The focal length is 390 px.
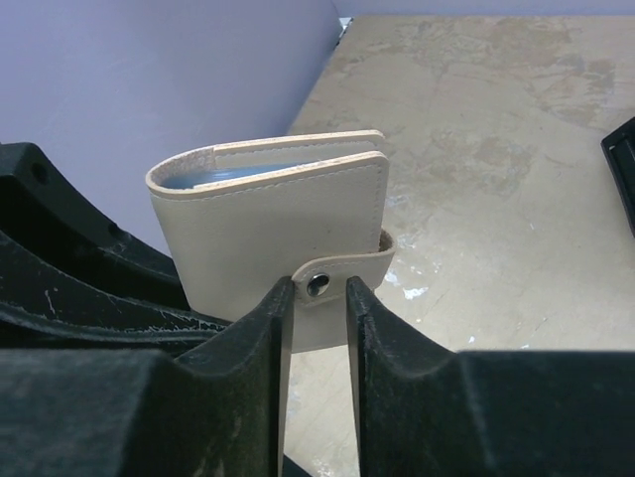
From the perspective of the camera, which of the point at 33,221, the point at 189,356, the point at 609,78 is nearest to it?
the point at 189,356

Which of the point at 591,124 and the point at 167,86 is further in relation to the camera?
the point at 167,86

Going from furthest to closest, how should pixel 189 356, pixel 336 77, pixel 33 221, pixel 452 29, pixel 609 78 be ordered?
pixel 336 77 > pixel 452 29 > pixel 609 78 > pixel 33 221 > pixel 189 356

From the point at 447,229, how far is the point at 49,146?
1.601 ft

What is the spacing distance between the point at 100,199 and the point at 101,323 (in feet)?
1.48

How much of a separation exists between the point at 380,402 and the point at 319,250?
0.07 meters

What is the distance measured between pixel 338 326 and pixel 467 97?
1.661 feet

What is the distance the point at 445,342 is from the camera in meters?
0.45

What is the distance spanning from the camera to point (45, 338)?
0.349ft

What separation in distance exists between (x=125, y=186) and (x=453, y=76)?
0.50m

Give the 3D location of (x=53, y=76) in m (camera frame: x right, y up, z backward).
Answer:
(-0.298, 0.184, -0.424)

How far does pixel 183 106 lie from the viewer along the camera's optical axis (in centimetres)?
55.6

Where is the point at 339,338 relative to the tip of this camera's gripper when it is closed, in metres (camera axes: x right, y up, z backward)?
(0.008, -0.027, -0.029)

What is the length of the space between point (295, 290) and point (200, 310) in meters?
0.04

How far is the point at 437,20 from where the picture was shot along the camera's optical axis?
645mm

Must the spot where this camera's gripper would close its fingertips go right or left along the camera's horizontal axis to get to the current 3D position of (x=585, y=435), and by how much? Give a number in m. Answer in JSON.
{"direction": "right", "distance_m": 0.022}

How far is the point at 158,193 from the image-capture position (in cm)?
10.6

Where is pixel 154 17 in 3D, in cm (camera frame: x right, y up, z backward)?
(-21.5, 28.7, -48.8)

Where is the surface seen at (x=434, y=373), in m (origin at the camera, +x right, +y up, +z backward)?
(0.012, -0.014, -0.041)

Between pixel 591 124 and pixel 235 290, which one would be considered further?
pixel 591 124

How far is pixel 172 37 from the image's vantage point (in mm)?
513

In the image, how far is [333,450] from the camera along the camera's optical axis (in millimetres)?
460

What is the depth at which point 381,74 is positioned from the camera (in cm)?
65.1

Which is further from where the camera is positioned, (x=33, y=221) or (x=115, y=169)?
(x=115, y=169)

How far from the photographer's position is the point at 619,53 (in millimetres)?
494

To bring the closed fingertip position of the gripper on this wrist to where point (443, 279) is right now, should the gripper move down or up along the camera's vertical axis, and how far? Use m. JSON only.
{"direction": "down", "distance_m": 0.028}

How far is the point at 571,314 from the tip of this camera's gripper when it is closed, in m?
0.38
